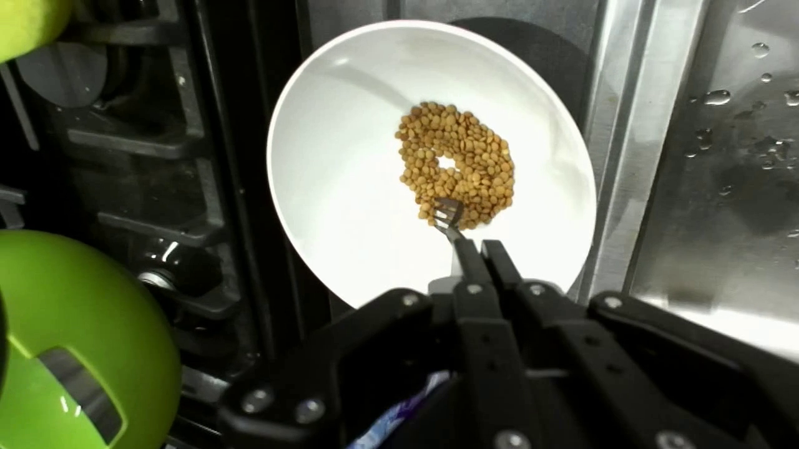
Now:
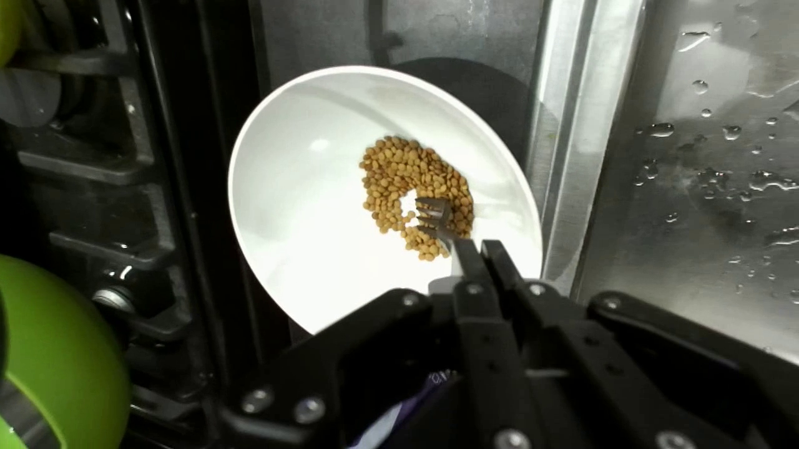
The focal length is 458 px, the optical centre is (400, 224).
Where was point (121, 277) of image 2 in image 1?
[163, 259]
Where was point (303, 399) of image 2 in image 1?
on the gripper
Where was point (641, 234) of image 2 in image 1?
[692, 209]
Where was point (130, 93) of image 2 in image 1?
[180, 65]
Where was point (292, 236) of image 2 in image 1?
[341, 211]
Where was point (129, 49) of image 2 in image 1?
[180, 16]
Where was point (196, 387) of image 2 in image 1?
[244, 366]
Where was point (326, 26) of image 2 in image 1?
out of view
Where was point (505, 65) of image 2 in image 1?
[564, 25]
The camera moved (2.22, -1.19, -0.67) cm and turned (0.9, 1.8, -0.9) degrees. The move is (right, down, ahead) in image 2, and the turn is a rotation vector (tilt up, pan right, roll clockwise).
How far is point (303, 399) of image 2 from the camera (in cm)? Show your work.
In image 1: it moves with the camera, so can't triangulate
Estimated depth ≈ 8.6 cm
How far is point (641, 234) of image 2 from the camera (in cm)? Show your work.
In image 1: (692, 209)
Lens distortion: small
Without the rotation = (692, 209) rotated by (-0.9, -1.8, 0.9) degrees = (672, 221)
Disparity in x = 672 − 641 = 31 px
Pixels from centre = 672 − 400 = 272 px
Depth = (focal length × move right − pixels from centre × move ahead) ÷ disparity = (458 × 2.22 − 272 × (-0.67)) ÷ 31 = (1016.76 − (-182.24)) ÷ 31 = 1199 ÷ 31 = 38.7 cm
